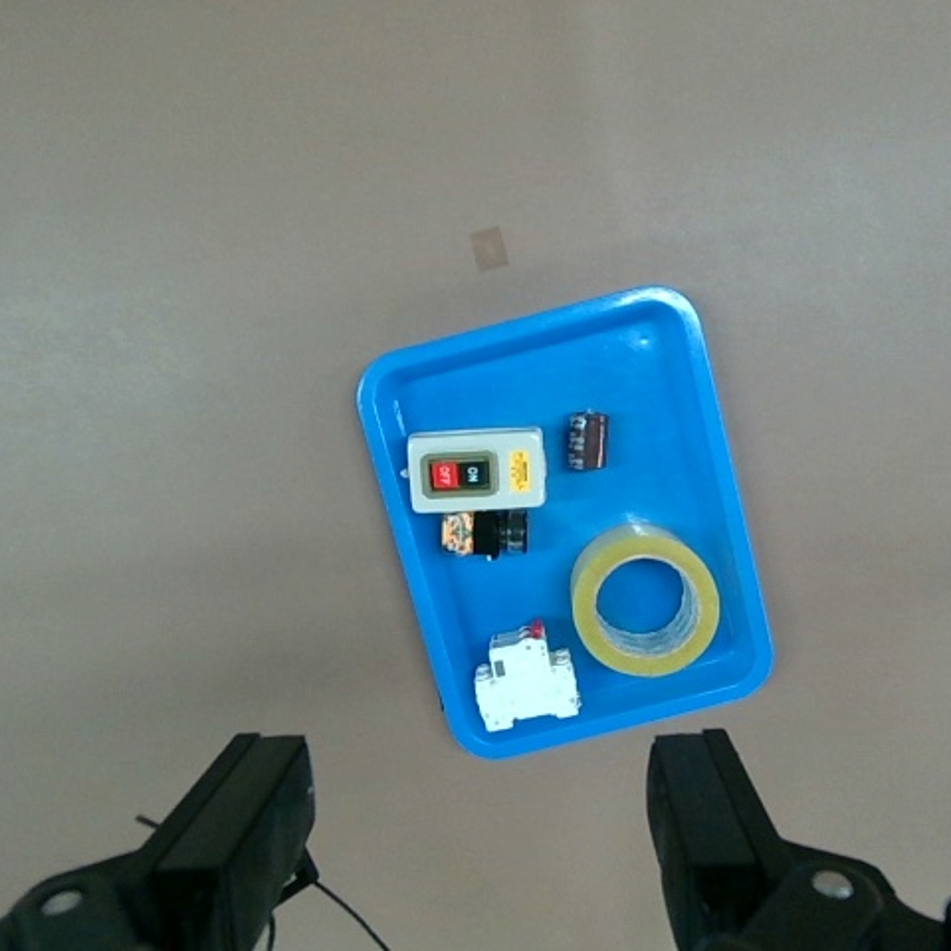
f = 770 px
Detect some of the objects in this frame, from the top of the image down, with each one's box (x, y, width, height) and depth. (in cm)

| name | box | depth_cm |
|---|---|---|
| blue plastic tray | [357, 287, 416, 472] | 60.2 |
| black cylindrical capacitor | [567, 410, 41, 62] | 58.1 |
| white circuit breaker | [406, 428, 141, 85] | 55.6 |
| clear tape roll | [571, 523, 148, 155] | 58.9 |
| white circuit breaker | [474, 620, 107, 111] | 59.6 |

